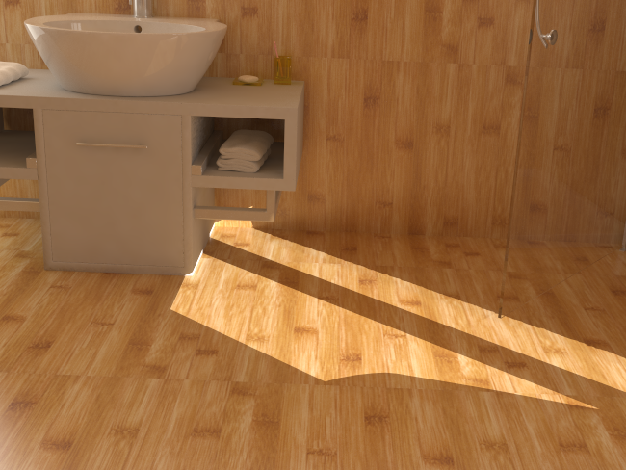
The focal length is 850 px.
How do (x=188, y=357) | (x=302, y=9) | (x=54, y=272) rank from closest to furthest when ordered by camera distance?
(x=188, y=357) → (x=54, y=272) → (x=302, y=9)

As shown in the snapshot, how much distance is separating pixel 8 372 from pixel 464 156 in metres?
1.76

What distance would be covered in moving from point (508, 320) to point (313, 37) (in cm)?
121

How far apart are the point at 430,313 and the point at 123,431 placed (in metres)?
1.03

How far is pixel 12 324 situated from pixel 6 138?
89cm

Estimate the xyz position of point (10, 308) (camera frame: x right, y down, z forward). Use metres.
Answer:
(-0.88, 0.21, 2.53)

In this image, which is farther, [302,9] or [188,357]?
[302,9]

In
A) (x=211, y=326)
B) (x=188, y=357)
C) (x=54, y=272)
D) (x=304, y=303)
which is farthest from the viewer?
(x=54, y=272)

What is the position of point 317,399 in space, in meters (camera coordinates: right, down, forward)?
(0.01, 0.40, 2.10)

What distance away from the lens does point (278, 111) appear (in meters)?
2.61

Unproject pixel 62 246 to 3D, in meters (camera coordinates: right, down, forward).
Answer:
(-0.81, 0.04, 2.78)

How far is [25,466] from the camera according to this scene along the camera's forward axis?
5.95ft

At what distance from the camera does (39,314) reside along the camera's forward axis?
2501mm

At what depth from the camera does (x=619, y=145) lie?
2876 millimetres

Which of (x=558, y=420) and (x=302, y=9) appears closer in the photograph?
(x=558, y=420)

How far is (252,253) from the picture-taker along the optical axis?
3012 millimetres

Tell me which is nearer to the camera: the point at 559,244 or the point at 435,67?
the point at 559,244

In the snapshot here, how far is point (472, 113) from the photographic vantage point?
3.09 metres

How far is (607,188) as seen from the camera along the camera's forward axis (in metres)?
2.88

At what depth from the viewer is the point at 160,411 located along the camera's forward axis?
6.65 feet

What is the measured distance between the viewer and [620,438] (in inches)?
77.5

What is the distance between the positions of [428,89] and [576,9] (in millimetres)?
766

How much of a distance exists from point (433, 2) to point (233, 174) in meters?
0.95
